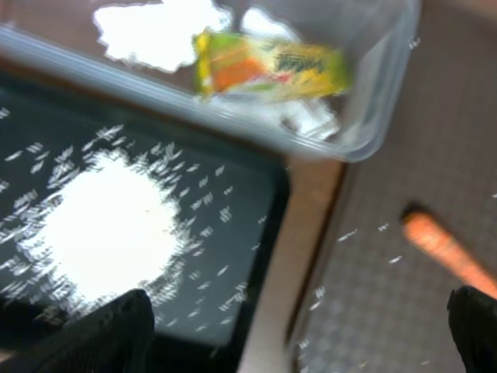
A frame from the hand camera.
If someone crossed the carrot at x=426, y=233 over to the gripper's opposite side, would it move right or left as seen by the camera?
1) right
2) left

2)

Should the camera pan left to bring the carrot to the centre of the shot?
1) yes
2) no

2)

